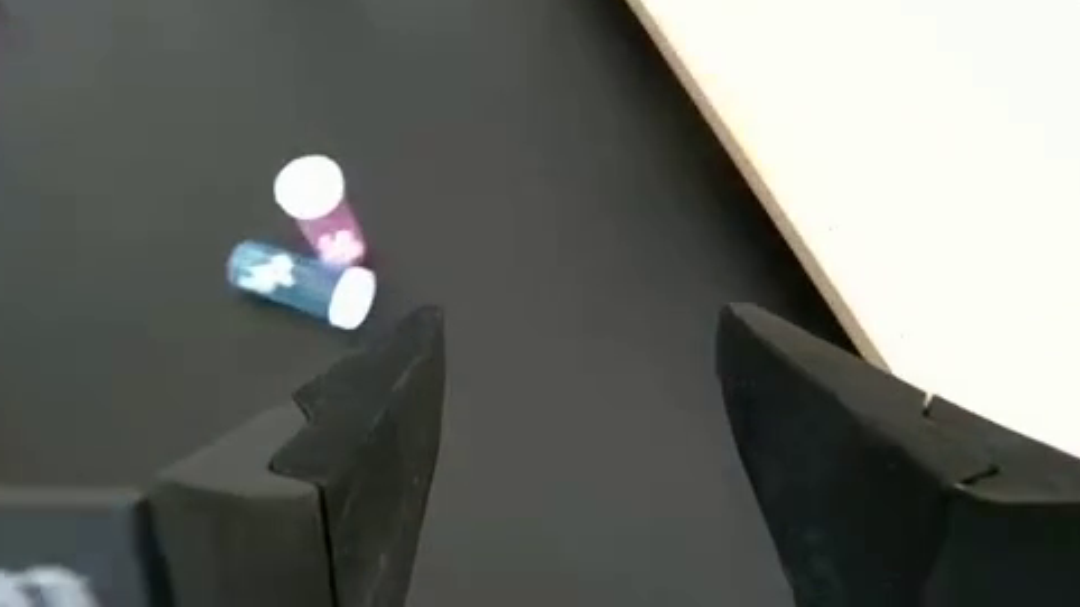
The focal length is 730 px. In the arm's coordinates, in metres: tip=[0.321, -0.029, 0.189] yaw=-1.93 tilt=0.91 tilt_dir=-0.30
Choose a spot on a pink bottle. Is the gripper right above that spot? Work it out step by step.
Pink bottle: pixel (310, 189)
Going straight down, the gripper lands at: (574, 524)
Offset right in the picture ≈ -0.101 m
Offset up in the picture ≈ 0.117 m
Picture right, in the arm's axes = (cos(yaw), sin(yaw)) = (cos(-1.93), sin(-1.93)) = (-0.352, -0.936)
Picture up, in the arm's axes = (-sin(yaw), cos(yaw)) = (0.936, -0.352)
Move = offset right · picture right + offset up · picture up = -0.101 · (-0.352, -0.936) + 0.117 · (0.936, -0.352) = (0.145, 0.053) m
Goal = tip + move = (0.321, -0.029) + (0.145, 0.053) = (0.466, 0.024) m
Length of the move = √(0.145² + 0.053²) = 0.154 m
Lined up (within 0.02 m)? 0.154 ≥ 0.02, so no
